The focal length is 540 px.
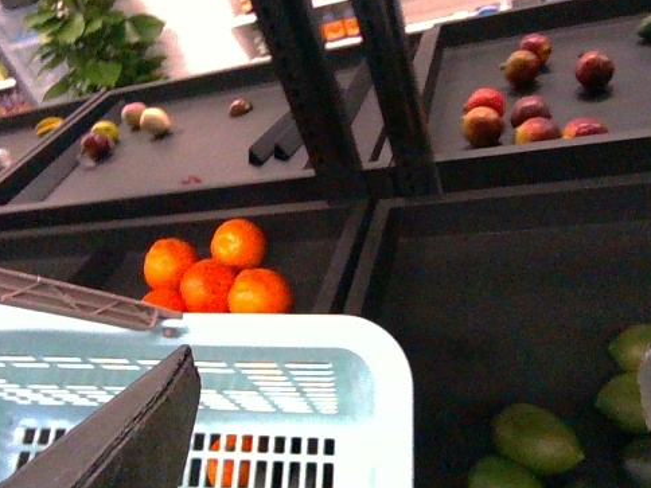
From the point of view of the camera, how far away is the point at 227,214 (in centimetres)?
101.4

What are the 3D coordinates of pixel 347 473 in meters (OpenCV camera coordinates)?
(0.018, 0.182, 0.425)

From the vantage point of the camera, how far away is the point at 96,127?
1.75 meters

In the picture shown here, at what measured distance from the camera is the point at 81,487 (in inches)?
2.72

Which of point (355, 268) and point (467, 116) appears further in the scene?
point (467, 116)

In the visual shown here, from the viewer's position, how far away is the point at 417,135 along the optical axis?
0.82 metres

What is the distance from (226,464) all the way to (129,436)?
416mm

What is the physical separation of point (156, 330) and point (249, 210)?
0.73m

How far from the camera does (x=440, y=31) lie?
58.88 inches

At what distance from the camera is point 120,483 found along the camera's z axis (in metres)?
0.08

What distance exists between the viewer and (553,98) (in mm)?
1101

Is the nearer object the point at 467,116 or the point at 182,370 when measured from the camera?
the point at 182,370

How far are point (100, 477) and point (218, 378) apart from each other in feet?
0.96

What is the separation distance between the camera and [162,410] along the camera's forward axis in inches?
3.40

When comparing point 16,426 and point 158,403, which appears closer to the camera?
point 158,403

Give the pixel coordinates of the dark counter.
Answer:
(509,272)

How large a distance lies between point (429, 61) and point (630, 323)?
0.91 meters

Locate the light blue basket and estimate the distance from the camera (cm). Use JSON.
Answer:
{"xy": [334, 339], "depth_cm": 28.0}

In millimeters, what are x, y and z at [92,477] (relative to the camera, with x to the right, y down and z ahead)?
(-30, 30, 71)
